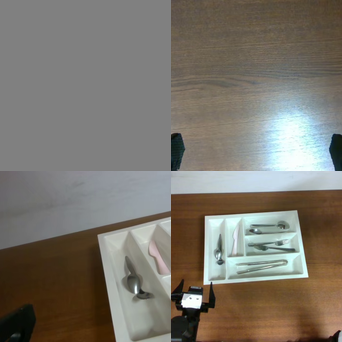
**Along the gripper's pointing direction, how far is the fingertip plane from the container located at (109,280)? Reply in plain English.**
Looks like 6.6 in.

